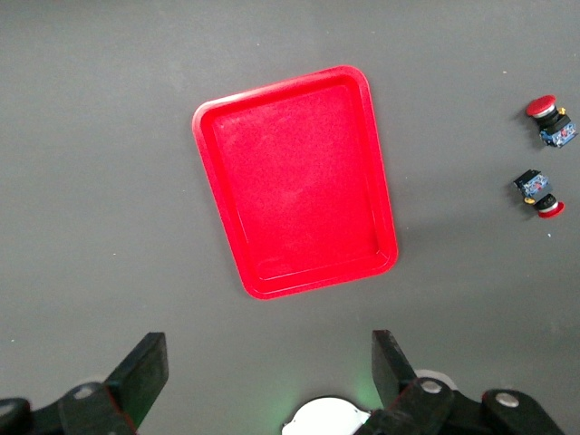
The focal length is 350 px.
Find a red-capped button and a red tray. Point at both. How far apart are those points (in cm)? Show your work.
Red-capped button: at (540, 104), depth ≈ 51.6 cm
Red tray: at (291, 149), depth ≈ 55.2 cm
Offset in the image plane ≈ 37.5 cm
Depth offset = 55.2 - 51.6 = 3.6 cm
Total distance = sqrt(offset in the image plane^2 + depth offset^2) = sqrt(37.5^2 + 3.6^2) = 37.7 cm
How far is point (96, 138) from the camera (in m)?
0.54
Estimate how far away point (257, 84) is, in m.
0.52
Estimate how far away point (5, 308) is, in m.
0.63
